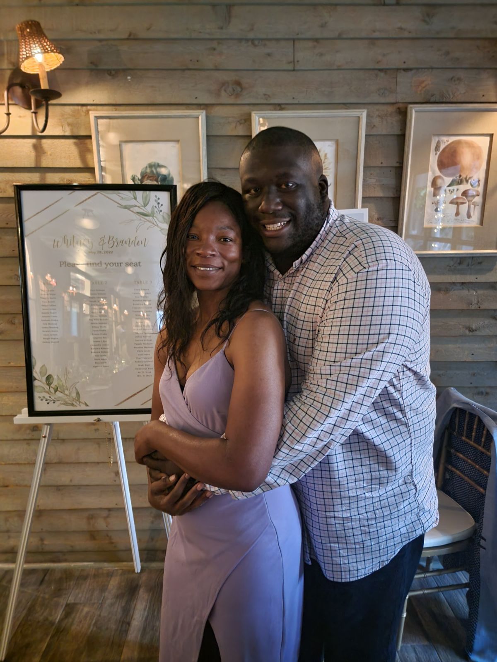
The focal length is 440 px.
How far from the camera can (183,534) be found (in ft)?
3.57

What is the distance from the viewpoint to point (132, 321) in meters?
1.77

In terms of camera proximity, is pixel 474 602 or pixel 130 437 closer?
pixel 474 602

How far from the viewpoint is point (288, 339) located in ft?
3.56

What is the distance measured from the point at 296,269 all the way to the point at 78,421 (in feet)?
3.74

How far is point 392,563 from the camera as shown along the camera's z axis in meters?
1.07

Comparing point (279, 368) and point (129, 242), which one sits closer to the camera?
point (279, 368)

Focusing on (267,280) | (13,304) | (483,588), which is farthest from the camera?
(13,304)

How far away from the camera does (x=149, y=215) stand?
1.71 meters

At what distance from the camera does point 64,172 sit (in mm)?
1995

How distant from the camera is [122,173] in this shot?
1953mm

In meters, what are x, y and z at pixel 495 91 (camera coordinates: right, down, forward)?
(1.08, -1.04, 1.93)

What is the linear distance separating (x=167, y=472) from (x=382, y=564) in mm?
561

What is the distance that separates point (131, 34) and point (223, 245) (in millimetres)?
1433

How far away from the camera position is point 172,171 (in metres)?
1.96

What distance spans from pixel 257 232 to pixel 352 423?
0.50 m

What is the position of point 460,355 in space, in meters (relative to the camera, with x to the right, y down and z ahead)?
(1.03, 0.12, 2.14)

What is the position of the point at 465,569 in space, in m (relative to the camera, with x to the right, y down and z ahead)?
(0.86, 0.95, 1.76)

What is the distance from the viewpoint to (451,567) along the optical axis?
5.92 ft

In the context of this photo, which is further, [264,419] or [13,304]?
[13,304]

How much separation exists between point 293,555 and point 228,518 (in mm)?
178

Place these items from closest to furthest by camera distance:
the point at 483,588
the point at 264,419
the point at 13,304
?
the point at 264,419
the point at 483,588
the point at 13,304

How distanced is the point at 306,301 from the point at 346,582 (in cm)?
68
